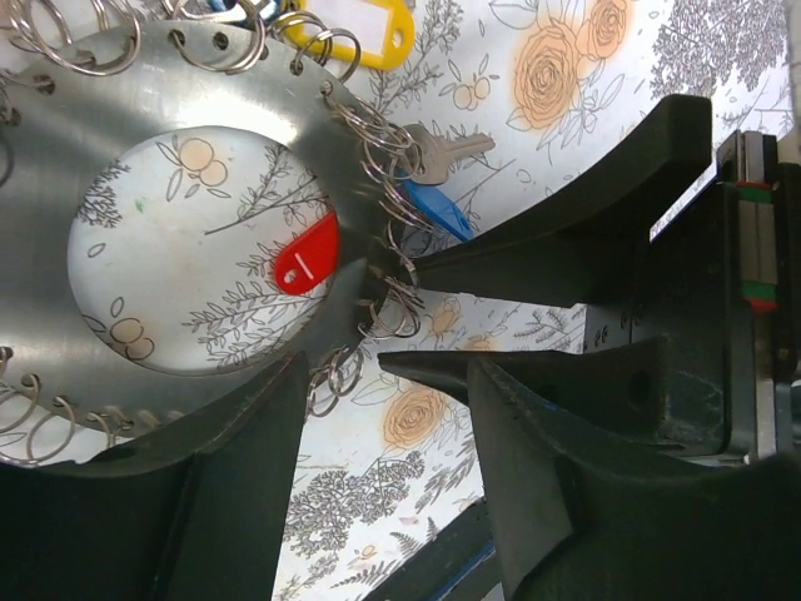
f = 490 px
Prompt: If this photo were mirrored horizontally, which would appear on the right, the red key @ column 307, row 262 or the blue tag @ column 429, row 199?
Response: the red key

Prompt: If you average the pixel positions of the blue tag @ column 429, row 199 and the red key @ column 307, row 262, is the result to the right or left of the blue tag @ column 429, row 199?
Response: left

